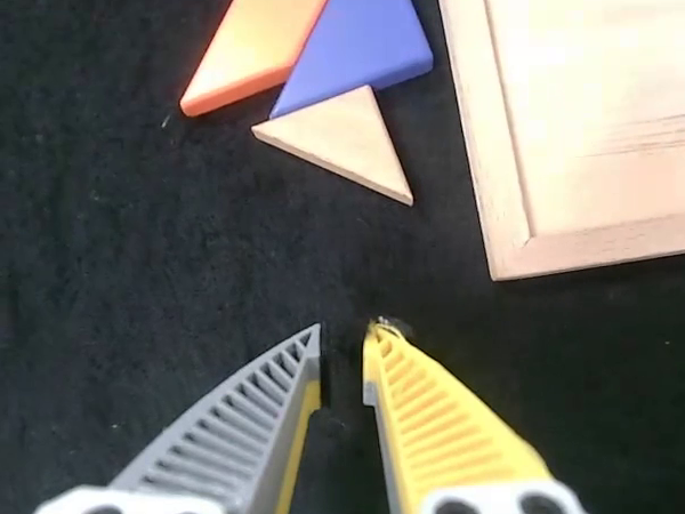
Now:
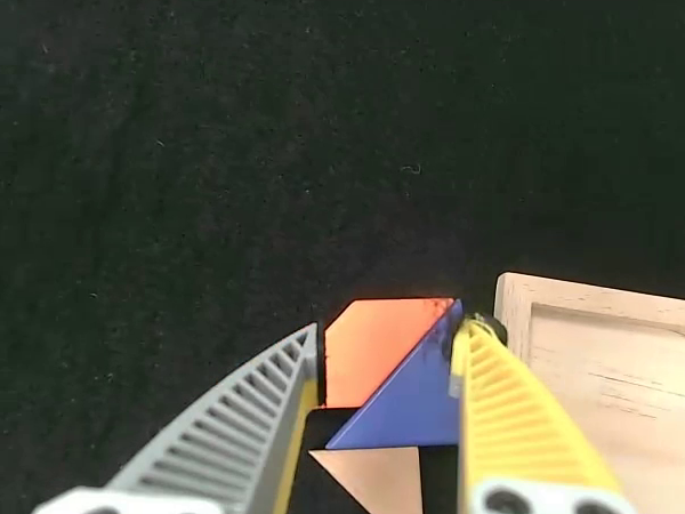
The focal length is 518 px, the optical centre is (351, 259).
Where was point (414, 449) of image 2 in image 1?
[367, 89]
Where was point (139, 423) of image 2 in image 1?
[80, 170]
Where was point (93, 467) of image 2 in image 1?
[49, 225]
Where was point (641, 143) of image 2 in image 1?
out of view
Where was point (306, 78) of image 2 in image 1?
out of view
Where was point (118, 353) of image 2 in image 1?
[37, 112]
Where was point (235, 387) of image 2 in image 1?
on the gripper
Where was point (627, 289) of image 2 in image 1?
out of view
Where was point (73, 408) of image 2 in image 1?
[12, 178]
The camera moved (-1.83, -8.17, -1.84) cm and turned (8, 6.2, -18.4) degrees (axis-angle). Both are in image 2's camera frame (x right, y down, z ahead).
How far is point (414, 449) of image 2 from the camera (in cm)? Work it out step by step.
Same point in image 1: (367, 89)
Lens distortion: small
Corrected for the turn = (367, 89) rotated by (-8, -6.2, 18.4) degrees = (352, 170)
Shift in y = 170 − 449 = -279 px
Pixels from centre = 170 − 259 = -89 px
Depth = (focal length × move down − pixels from centre × move ahead) ÷ shift = (518 × (-8.17) − (-89) × (-1.84)) ÷ (-279) = (-4232.06 − 163.76) ÷ (-279) = -4395.82 ÷ (-279) = 15.8 cm
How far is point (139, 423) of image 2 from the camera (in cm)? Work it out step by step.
Same point in image 1: (80, 170)
Lens distortion: small
Corrected for the turn = (80, 170) rotated by (-8, -6.2, 18.4) degrees = (46, 146)
Shift in y = 146 − 423 = -277 px
Pixels from centre = 146 − 259 = -113 px
Depth = (focal length × move down − pixels from centre × move ahead) ÷ shift = (518 × (-8.17) − (-113) × (-1.84)) ÷ (-277) = (-4232.06 − 207.92) ÷ (-277) = -4439.98 ÷ (-277) = 16.0 cm
